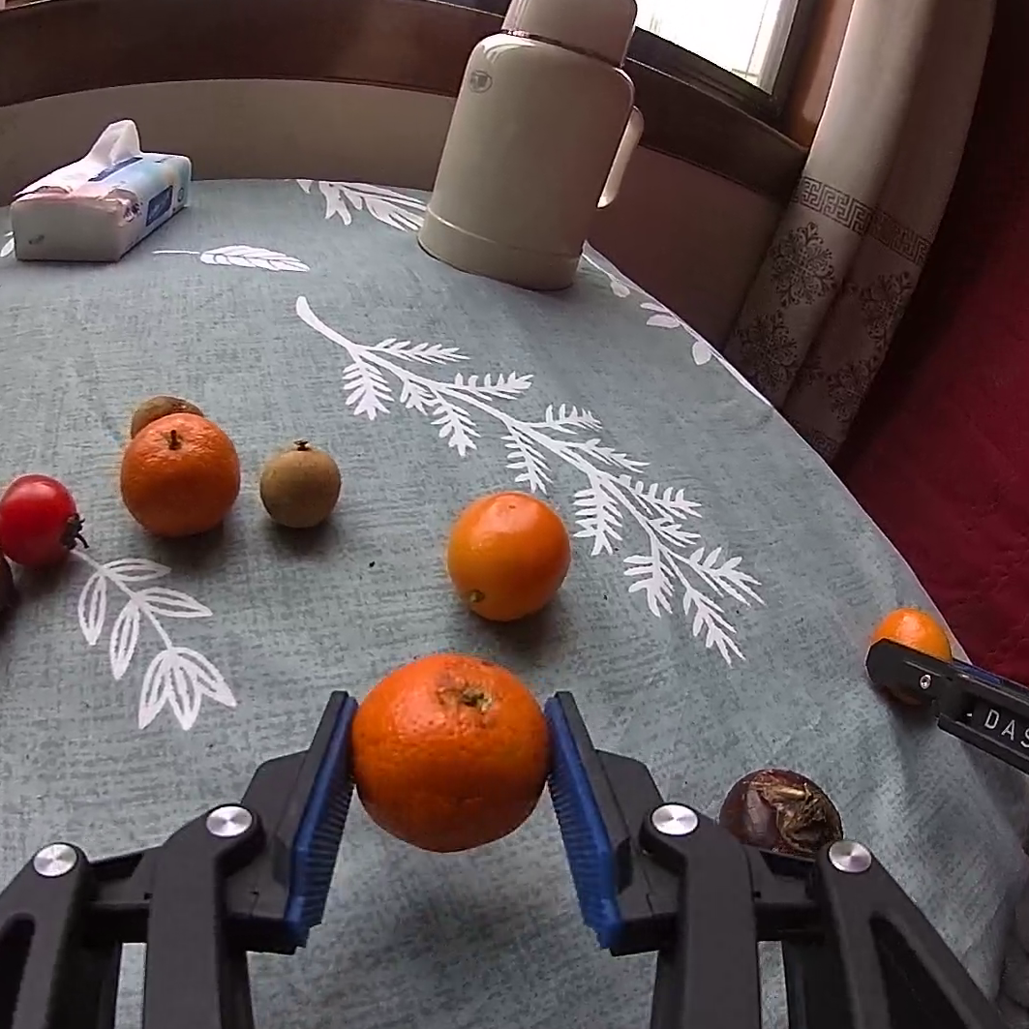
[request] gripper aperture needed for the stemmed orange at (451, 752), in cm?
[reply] 4
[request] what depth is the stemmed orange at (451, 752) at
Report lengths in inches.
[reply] 4
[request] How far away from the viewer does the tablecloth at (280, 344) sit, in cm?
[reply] 27
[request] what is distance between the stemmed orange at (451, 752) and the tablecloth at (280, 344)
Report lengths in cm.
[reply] 23
